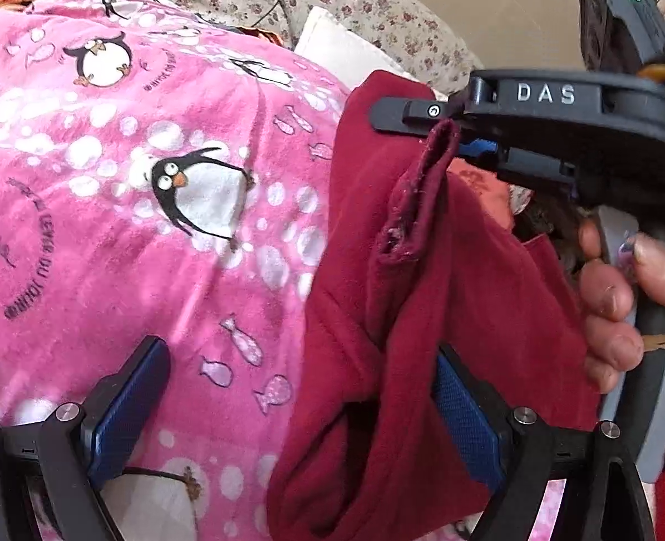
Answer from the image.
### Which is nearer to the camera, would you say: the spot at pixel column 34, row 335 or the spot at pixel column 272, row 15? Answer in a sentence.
Depth-wise, of the spot at pixel column 34, row 335 and the spot at pixel column 272, row 15, the nearer is the spot at pixel column 34, row 335.

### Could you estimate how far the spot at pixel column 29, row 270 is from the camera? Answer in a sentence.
The range from the camera to the spot at pixel column 29, row 270 is 0.074 meters.

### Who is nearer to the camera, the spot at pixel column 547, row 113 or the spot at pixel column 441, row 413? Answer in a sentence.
Of the spot at pixel column 441, row 413 and the spot at pixel column 547, row 113, the one nearer the lens is the spot at pixel column 547, row 113.

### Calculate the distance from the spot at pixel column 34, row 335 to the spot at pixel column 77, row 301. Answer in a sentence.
The distance from the spot at pixel column 34, row 335 to the spot at pixel column 77, row 301 is 0.019 meters.

